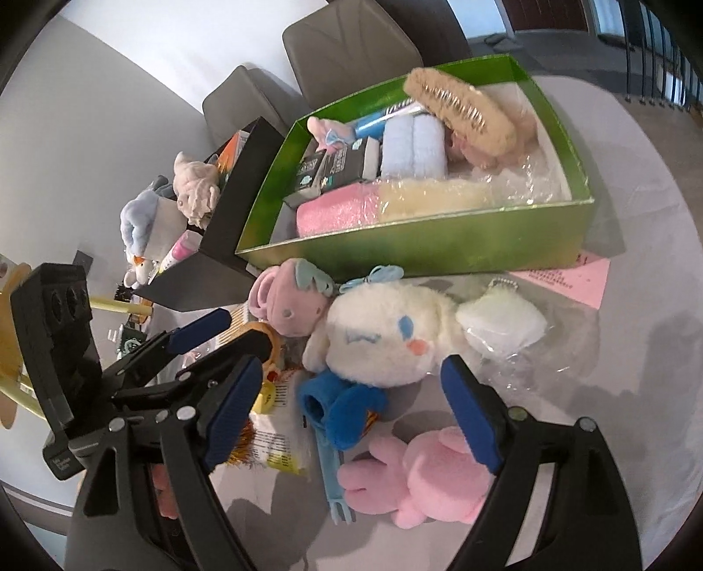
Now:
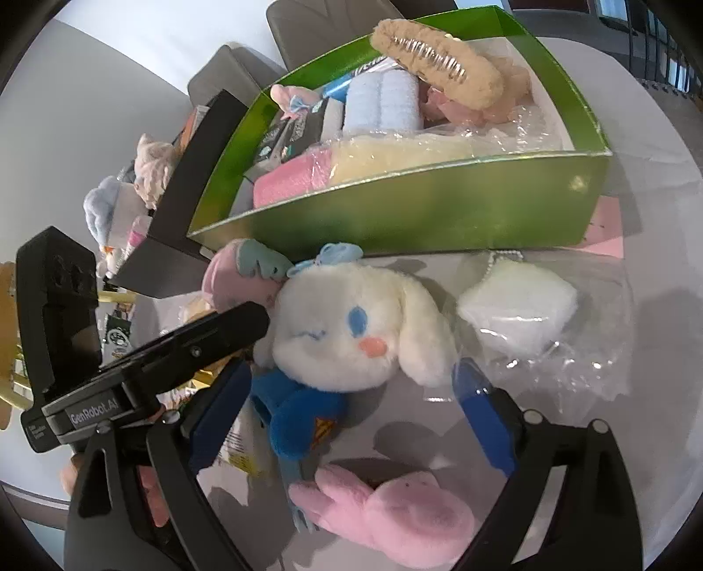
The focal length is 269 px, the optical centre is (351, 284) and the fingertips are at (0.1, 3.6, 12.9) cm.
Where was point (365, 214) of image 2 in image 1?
[407, 243]
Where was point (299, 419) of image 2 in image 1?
[353, 411]
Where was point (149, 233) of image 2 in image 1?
[200, 248]
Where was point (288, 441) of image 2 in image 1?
[345, 430]
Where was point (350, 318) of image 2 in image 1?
[399, 325]
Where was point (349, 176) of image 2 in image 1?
[399, 214]
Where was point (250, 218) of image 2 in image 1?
[304, 242]
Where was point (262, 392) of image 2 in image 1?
[317, 391]
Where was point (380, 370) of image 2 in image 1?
[423, 366]
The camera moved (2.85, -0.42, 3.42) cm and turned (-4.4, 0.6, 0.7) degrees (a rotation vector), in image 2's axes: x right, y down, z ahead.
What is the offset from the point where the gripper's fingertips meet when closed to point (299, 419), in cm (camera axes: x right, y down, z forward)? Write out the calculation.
Same point in image 1: (353, 411)
Lens distortion: too large to triangulate
Depth ≈ 13.1 cm
Right of the camera ≈ -2.8 cm
Down from the camera ≈ 7.3 cm
Offset = (right, down, depth) - fingertips = (-2.8, 7.3, 13.1) - (0.1, 3.6, 12.9) = (-2.9, 3.7, 0.2) cm
Is that point where the fingertips would close? no
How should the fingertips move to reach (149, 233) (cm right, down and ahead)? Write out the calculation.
Same point in image 1: (200, 248)
Lens distortion: too large to triangulate
Depth ≈ 17.0 cm
Right of the camera ≈ -16.4 cm
Down from the camera ≈ -4.2 cm
Offset = (right, down, depth) - fingertips = (-16.4, -4.2, 17.0) - (0.1, 3.6, 12.9) = (-16.5, -7.8, 4.1) cm
Is that point where the fingertips would close? no
